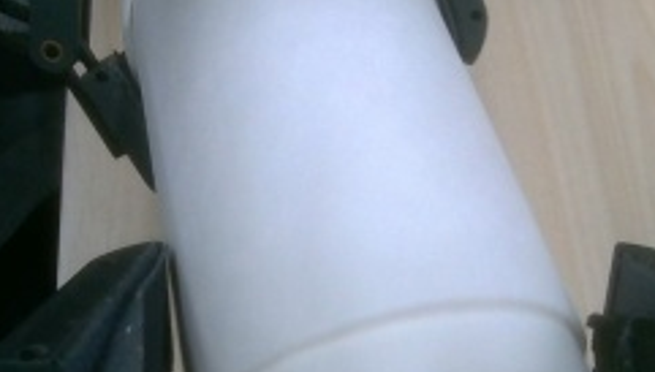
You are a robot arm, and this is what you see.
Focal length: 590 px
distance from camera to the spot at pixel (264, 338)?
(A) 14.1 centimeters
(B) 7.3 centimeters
B
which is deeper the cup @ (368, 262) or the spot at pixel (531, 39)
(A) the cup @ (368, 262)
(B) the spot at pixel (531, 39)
B
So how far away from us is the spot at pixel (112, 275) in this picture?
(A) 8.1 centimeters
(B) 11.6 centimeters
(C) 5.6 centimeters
A
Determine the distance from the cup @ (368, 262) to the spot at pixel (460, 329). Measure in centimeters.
1.4 centimeters.
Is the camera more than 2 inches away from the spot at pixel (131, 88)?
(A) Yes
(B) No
A
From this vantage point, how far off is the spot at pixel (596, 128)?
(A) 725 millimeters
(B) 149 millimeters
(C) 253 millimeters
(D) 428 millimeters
C
